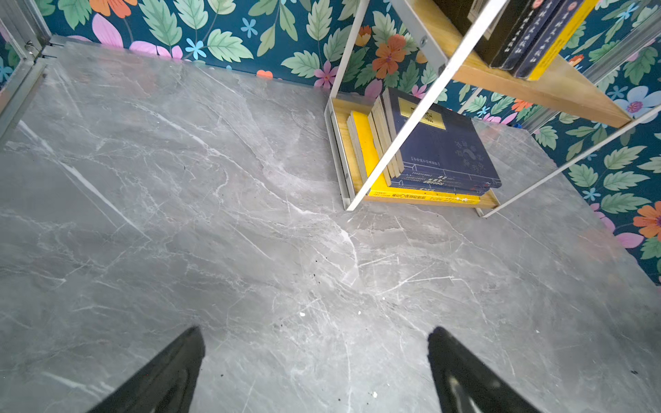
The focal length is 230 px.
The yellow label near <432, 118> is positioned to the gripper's right.
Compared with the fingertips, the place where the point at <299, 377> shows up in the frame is lower.
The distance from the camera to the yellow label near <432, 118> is 36.5 centimetres.
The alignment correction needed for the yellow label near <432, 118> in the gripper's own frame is 18.0 centimetres right and 4.1 centimetres up.
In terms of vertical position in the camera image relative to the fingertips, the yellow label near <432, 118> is further up.
